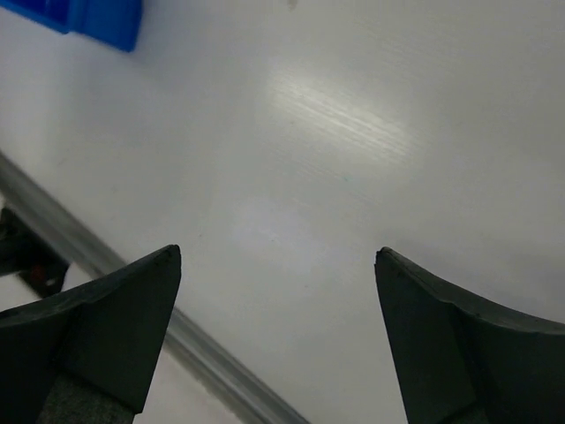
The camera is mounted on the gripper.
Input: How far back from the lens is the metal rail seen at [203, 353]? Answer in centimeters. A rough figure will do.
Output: 44
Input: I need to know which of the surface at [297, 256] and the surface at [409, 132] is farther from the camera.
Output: surface at [297, 256]
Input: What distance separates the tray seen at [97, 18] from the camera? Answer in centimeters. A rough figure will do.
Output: 38
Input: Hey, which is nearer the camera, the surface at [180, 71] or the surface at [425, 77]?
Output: surface at [425, 77]
